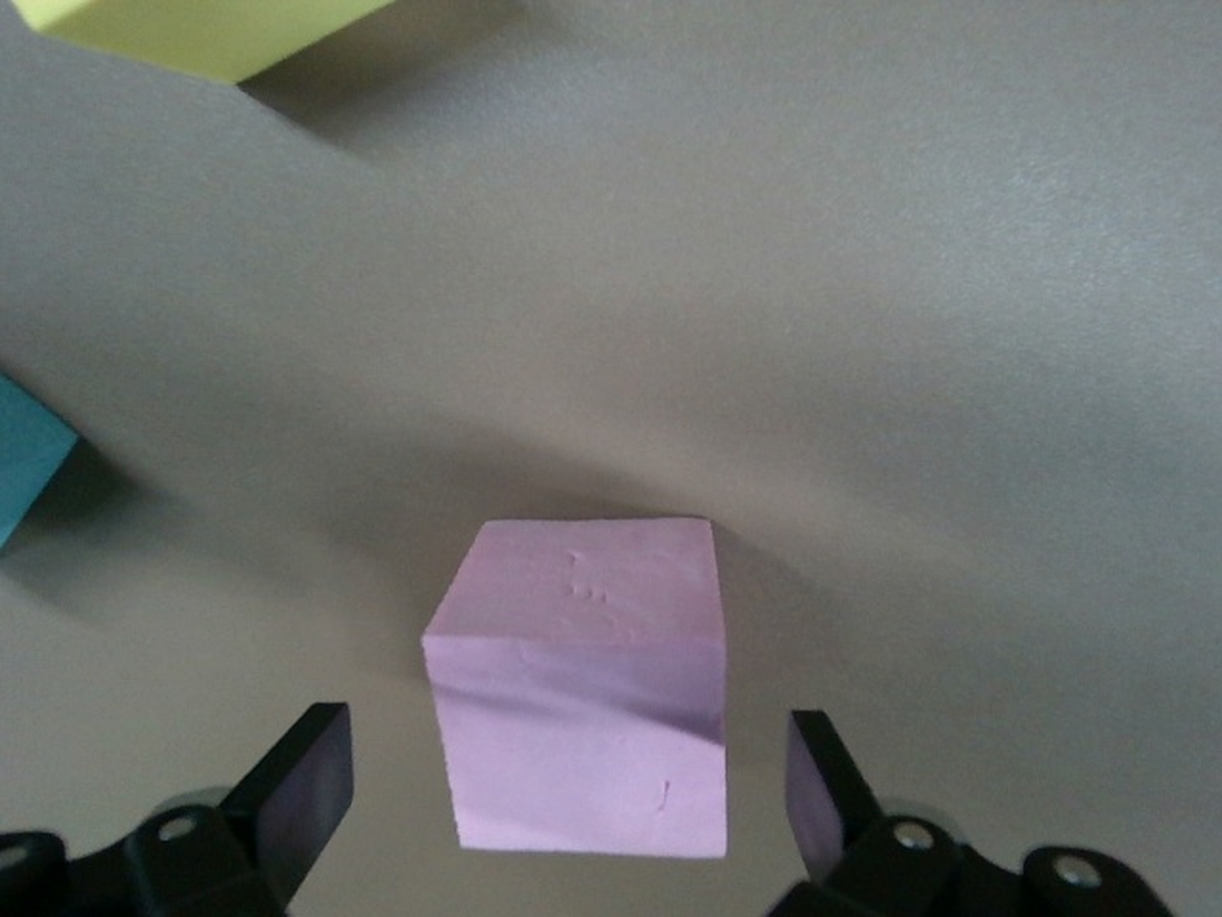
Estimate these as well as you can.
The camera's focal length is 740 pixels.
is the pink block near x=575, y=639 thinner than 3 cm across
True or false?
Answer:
false
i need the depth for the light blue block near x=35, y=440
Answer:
approx. 19.9 cm
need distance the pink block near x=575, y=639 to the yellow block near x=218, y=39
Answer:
approx. 14.0 cm
